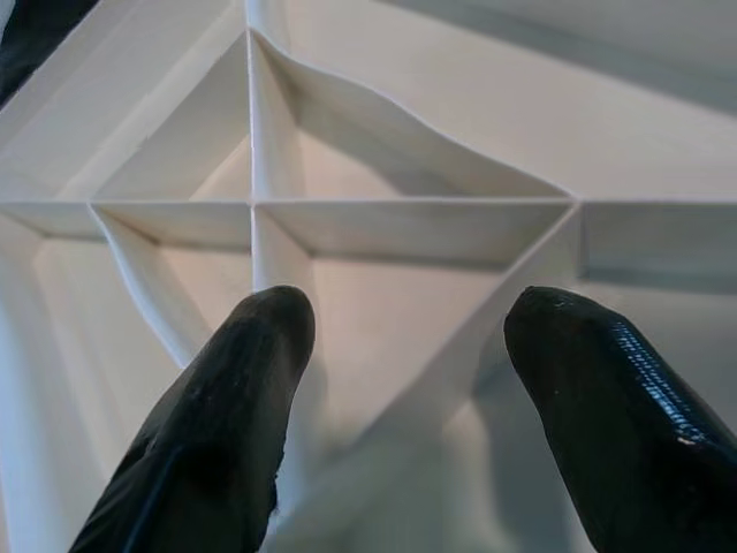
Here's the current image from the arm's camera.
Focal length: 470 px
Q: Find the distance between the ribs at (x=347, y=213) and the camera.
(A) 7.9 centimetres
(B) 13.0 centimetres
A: (B) 13.0 centimetres
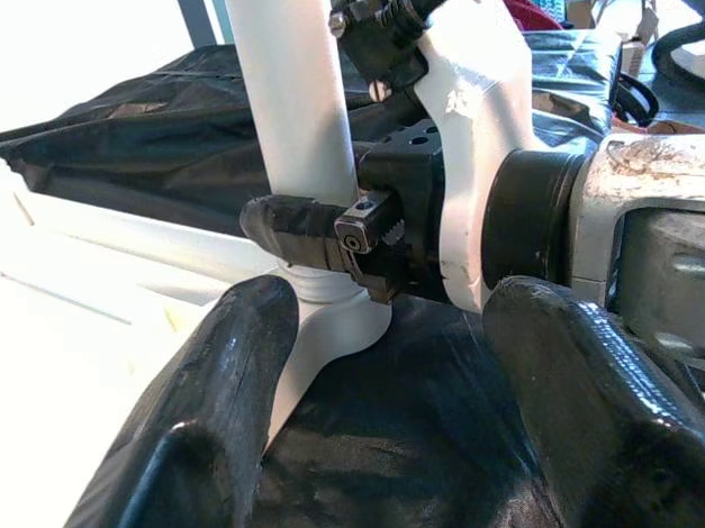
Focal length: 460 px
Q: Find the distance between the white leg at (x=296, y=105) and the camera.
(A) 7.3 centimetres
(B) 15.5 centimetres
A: (B) 15.5 centimetres
